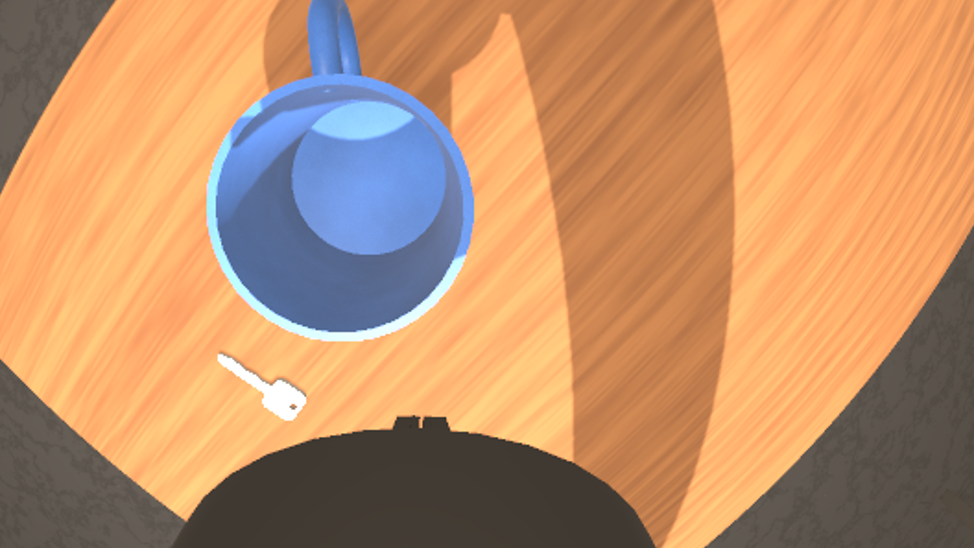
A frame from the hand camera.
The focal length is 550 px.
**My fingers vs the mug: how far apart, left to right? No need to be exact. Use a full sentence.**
The lateral offset of the mug from the gripper fingertips is 4 centimetres to the left.

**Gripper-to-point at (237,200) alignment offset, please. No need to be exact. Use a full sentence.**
For the TCP to aim directly at the point at (237,200), the required in-plane correction is 6 centimetres to the left and 4 centimetres up.

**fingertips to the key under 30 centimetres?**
Yep.

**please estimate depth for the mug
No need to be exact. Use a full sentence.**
The mug has a depth from the camera of 26 centimetres.

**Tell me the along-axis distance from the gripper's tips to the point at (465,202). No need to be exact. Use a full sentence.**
Projected onto the approach axis, the distance from the fingertips to the point at (465,202) comes to 5 centimetres.

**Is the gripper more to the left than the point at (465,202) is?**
Yep.

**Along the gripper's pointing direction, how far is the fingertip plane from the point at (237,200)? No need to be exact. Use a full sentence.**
Depth-wise, along the approach, the point at (237,200) lies in front of the fingers by 6 centimetres.

